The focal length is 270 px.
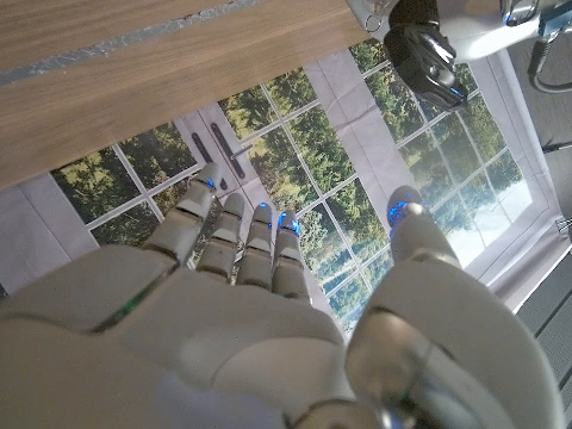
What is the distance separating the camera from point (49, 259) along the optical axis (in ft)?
1.634

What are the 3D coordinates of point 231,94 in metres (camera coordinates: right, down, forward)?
(-0.115, -0.238, 0.591)

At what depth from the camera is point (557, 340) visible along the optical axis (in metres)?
1.308

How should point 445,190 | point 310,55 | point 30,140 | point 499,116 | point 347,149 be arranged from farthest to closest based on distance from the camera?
point 499,116 > point 445,190 > point 347,149 > point 310,55 > point 30,140

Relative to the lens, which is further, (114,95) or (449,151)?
(449,151)

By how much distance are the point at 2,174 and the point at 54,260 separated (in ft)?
0.492

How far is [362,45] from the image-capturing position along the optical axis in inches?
27.96

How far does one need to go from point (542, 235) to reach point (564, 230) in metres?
0.116

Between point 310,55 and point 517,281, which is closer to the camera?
point 310,55

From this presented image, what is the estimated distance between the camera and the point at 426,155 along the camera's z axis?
29.30 inches

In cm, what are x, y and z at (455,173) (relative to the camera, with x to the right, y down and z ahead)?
(50.7, -11.2, 77.2)

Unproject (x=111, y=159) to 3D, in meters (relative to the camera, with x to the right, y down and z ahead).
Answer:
(-0.331, -0.097, 0.531)

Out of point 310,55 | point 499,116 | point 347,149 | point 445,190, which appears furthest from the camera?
point 499,116

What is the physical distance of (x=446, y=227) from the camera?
2.458ft

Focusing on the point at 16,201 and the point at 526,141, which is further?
the point at 526,141

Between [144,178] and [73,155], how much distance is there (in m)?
0.111

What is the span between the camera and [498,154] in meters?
0.824

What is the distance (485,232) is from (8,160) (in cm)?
108.7

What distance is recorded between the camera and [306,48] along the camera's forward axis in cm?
57.1

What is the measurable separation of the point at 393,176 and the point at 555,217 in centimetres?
68.1

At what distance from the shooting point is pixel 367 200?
0.685 m

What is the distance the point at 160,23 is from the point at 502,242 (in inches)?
39.42

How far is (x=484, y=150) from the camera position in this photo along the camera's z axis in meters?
0.808
